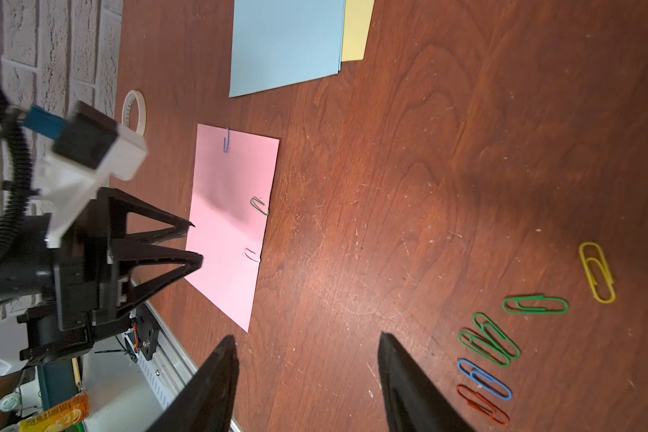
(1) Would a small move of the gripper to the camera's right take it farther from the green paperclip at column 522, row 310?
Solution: No.
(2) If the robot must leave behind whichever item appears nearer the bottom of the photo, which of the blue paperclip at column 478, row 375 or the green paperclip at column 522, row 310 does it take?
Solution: The green paperclip.
